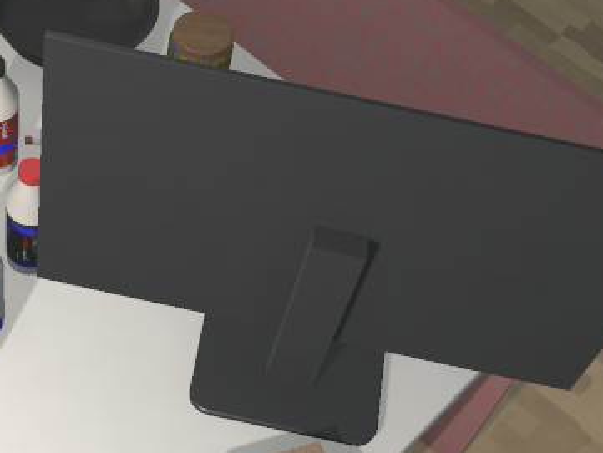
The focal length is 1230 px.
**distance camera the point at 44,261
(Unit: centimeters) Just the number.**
133

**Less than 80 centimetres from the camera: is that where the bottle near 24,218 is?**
no

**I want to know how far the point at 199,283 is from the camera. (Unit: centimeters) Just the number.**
133

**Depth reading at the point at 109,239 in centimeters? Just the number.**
129

